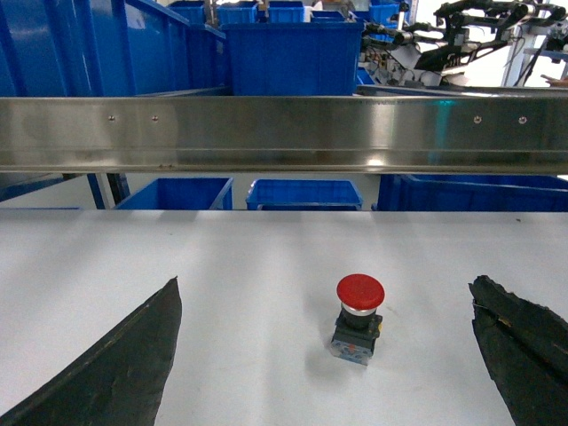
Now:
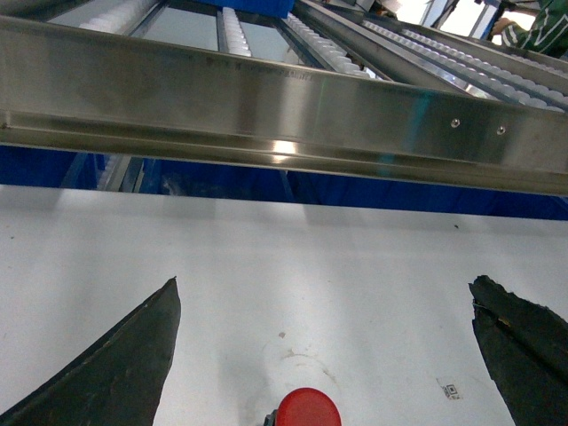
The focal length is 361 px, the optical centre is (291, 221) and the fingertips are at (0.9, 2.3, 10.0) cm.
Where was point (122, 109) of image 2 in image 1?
[237, 141]
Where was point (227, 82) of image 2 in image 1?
[307, 114]
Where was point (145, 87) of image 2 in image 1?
[250, 125]
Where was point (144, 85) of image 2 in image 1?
[250, 123]
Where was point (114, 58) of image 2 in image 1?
[233, 110]
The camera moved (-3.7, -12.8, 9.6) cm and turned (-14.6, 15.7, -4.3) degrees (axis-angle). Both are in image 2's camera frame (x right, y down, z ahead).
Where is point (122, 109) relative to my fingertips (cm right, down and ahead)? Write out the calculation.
In image 1: (237, 141)
Lens distortion: small
Without the rotation = (237, 141) rotated by (14.6, -15.7, 4.3) degrees = (128, 15)
Parallax in y = 15 − 109 = -94 px
Pixels from centre = 15 − 221 = -206 px
Depth = (focal length × move down − pixels from centre × move ahead) / parallax = (361 × (-12.8) − (-206) × 9.6) / (-94) = (-4620.8 − (-1977.6)) / (-94) = -2643.2 / (-94) = 28.1 cm
Right of the camera = (x − centre x) × depth / focal length = (122 − 291) × 28.1 / 361 = -13.2 cm
Down from the camera = (y − centre y) × depth / focal length = (109 − 221) × 28.1 / 361 = -8.7 cm
From the fingertips = (right, down, depth) − fingertips = (-13.2, -8.7, 28.1) − (0.9, 2.3, 10.0) = (-14.1, -11.0, 18.1) cm
Would closing now pinch that exact spot? no
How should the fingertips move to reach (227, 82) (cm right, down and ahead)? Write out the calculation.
In image 1: (307, 114)
Lens distortion: small
Without the rotation = (307, 114) rotated by (14.6, -15.7, 4.3) degrees = (215, -4)
Parallax in y = -4 − 82 = -86 px
Pixels from centre = -4 − 221 = -225 px
Depth = (focal length × move down − pixels from centre × move ahead) / parallax = (361 × (-12.8) − (-225) × 9.6) / (-86) = (-4620.8 − (-2160)) / (-86) = -2460.8 / (-86) = 28.6 cm
Right of the camera = (x − centre x) × depth / focal length = (227 − 291) × 28.6 / 361 = -5.1 cm
Down from the camera = (y − centre y) × depth / focal length = (82 − 221) × 28.6 / 361 = -11.0 cm
From the fingertips = (right, down, depth) − fingertips = (-5.1, -11.0, 28.6) − (0.9, 2.3, 10.0) = (-6.0, -13.3, 18.6) cm
Would closing now pinch that exact spot? no
